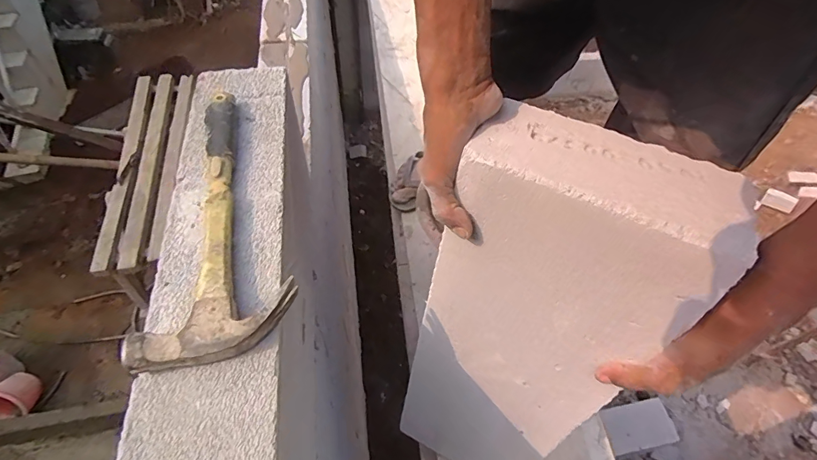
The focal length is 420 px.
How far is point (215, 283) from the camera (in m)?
0.356
